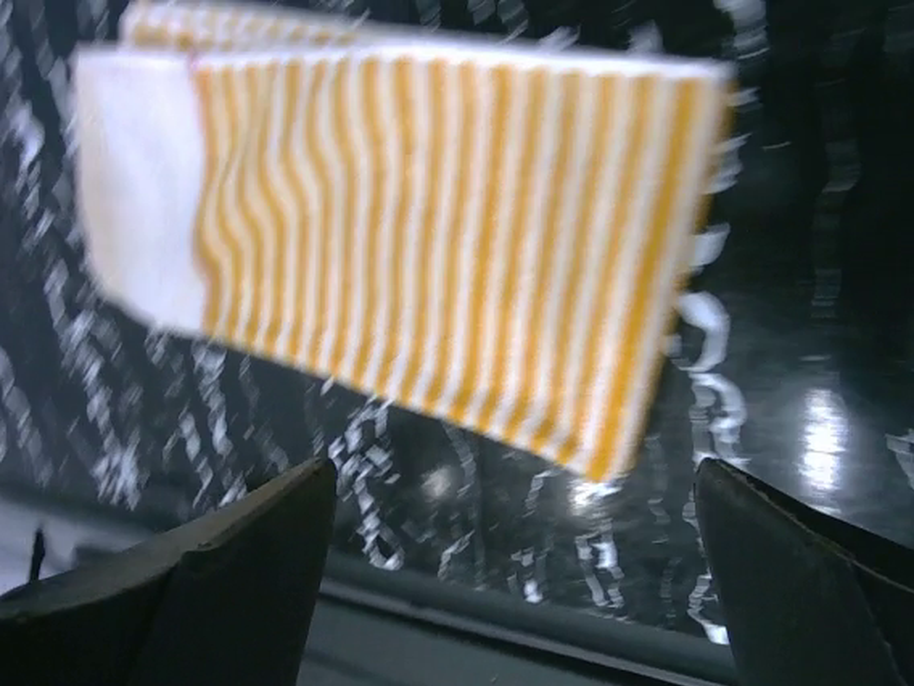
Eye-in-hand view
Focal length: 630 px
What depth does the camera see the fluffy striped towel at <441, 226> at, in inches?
It's 11.9 in away.
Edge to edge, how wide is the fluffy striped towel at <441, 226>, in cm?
The fluffy striped towel at <441, 226>: about 17.4 cm.
